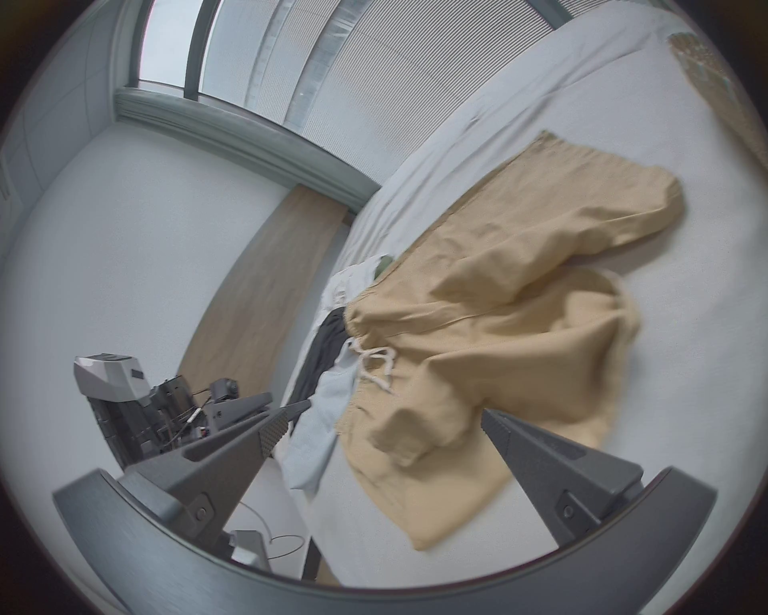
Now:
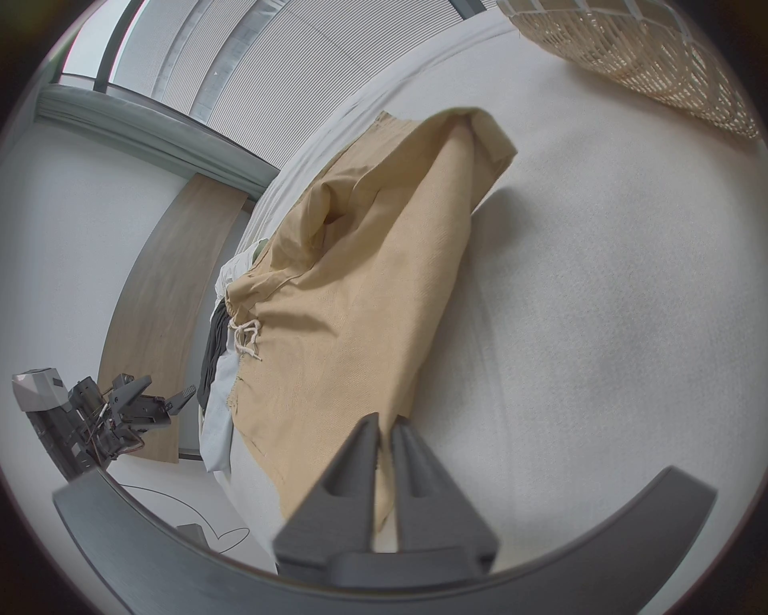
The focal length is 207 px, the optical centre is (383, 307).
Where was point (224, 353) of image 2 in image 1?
[331, 369]
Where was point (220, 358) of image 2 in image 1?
[325, 373]
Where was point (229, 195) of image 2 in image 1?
[330, 207]
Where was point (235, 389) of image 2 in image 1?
[350, 416]
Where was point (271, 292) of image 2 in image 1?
[434, 327]
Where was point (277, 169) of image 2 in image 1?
[378, 184]
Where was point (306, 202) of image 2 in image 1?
[542, 239]
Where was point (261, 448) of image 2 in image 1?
[388, 497]
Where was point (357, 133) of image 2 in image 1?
[506, 152]
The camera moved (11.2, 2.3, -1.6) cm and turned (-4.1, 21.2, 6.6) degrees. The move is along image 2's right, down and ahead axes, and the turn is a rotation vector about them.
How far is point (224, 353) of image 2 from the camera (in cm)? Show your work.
Same point in image 1: (331, 369)
Lens distortion: too large to triangulate
Depth ≈ 39.9 cm
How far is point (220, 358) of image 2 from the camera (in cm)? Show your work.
Same point in image 1: (325, 373)
Lens distortion: too large to triangulate
Depth ≈ 39.4 cm
